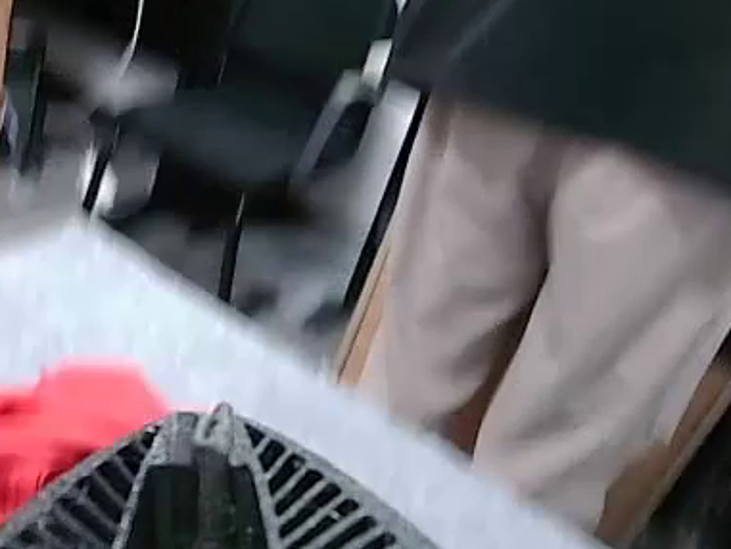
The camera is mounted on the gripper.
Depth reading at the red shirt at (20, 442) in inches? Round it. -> 20
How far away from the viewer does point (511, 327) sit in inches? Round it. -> 35
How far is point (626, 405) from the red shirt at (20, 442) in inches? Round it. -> 21
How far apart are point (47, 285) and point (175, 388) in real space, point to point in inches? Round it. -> 6
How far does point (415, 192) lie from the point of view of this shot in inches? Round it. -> 34
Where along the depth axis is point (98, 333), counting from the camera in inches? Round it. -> 26
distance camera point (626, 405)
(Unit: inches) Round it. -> 32
